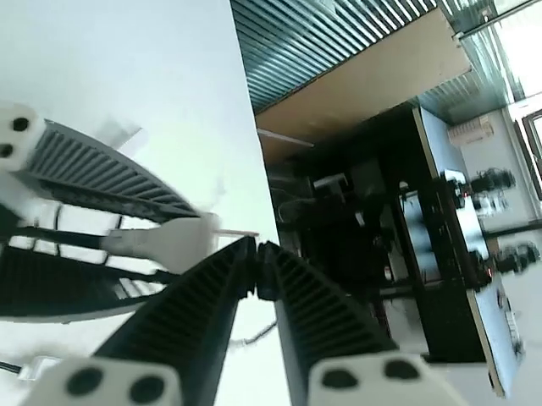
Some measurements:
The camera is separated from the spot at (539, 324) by 1589 millimeters.
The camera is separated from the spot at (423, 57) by 1157 millimeters.
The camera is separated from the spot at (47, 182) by 153 millimeters.
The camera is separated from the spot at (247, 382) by 459 millimeters.
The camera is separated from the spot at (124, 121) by 480 millimeters.
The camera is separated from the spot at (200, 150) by 565 millimeters.
